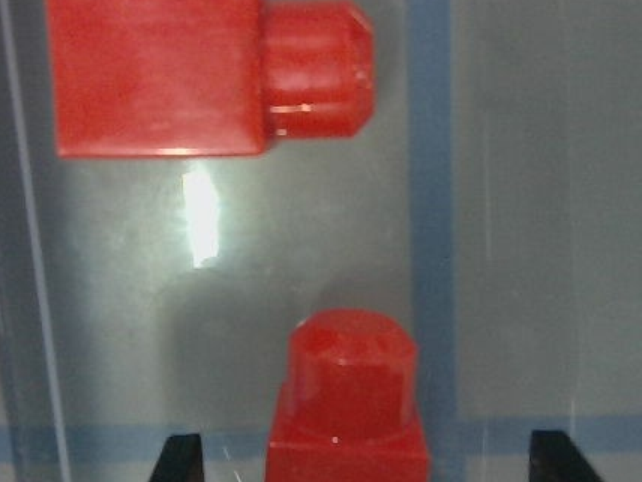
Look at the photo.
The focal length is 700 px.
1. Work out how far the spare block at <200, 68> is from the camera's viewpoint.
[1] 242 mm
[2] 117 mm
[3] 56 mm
[2] 117 mm
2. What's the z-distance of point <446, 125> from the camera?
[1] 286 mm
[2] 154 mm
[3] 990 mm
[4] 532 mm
[2] 154 mm
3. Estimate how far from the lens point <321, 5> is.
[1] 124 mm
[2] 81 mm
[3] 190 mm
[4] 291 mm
[1] 124 mm
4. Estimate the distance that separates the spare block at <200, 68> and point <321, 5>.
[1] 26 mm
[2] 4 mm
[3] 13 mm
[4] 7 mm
[1] 26 mm
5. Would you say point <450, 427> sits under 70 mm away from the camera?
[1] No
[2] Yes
[1] No
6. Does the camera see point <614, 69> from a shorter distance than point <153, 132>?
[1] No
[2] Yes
[1] No
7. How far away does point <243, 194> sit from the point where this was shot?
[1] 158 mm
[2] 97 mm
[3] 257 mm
[1] 158 mm
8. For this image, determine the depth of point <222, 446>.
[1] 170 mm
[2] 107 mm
[1] 170 mm
